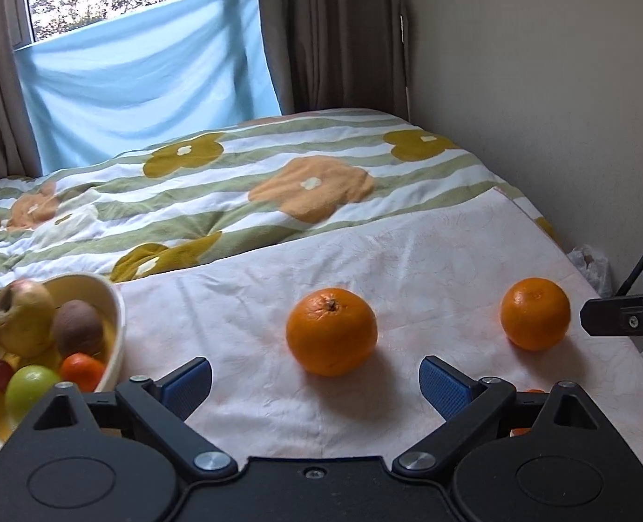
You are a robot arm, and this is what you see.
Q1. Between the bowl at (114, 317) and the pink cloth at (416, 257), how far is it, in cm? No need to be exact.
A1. roughly 27 cm

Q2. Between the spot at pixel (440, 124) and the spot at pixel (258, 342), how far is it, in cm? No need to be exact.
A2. roughly 121 cm

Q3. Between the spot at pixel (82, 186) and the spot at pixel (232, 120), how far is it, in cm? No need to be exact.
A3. roughly 76 cm

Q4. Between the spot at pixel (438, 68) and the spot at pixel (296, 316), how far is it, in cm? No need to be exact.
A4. roughly 122 cm

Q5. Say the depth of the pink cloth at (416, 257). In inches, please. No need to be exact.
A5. roughly 13 in

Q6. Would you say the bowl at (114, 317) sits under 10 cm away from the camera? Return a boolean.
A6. false

